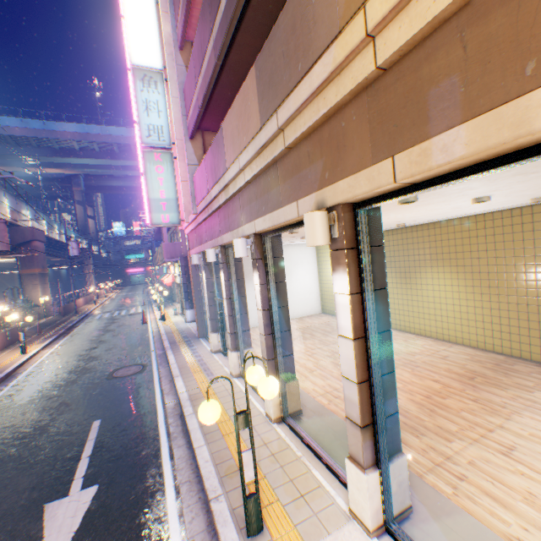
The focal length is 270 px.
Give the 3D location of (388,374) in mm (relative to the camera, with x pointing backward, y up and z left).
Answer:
(-3639, -1393, -1586)

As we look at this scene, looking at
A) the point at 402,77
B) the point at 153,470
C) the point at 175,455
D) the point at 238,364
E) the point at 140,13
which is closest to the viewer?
the point at 402,77

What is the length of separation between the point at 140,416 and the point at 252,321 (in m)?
8.20

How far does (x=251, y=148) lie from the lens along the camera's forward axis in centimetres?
495

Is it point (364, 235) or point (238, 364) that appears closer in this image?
point (364, 235)

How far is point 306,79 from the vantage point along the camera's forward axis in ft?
10.7

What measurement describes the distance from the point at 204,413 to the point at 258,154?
417cm

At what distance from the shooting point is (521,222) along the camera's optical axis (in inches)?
299

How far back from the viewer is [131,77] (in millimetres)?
11875

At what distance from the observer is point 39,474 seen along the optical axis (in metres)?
5.50

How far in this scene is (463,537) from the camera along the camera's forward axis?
3.34 metres

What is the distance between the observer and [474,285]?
8852 mm

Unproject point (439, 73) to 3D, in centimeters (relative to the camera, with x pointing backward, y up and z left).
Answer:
(-209, 153, -131)

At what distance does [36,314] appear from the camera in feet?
88.4

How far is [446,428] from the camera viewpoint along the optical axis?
5324 millimetres

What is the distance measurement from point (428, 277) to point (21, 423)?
13.9 metres

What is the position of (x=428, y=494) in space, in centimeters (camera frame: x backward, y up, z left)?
(-396, -328, -231)

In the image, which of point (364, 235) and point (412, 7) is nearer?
point (412, 7)

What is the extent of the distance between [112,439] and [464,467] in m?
7.23

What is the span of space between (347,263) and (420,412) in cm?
470

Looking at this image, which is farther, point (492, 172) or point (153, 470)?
point (153, 470)

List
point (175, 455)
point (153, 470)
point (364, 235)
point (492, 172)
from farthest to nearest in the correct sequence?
point (175, 455) > point (153, 470) > point (364, 235) > point (492, 172)

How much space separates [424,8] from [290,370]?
609 cm
